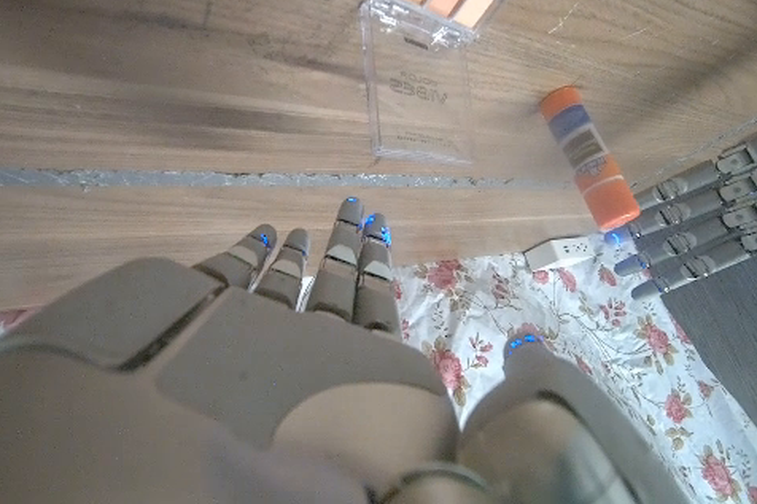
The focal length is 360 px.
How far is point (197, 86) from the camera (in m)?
0.193
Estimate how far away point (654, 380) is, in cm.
76.4
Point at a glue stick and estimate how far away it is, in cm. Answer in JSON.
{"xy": [601, 185], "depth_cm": 25.3}
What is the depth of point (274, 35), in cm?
17.8
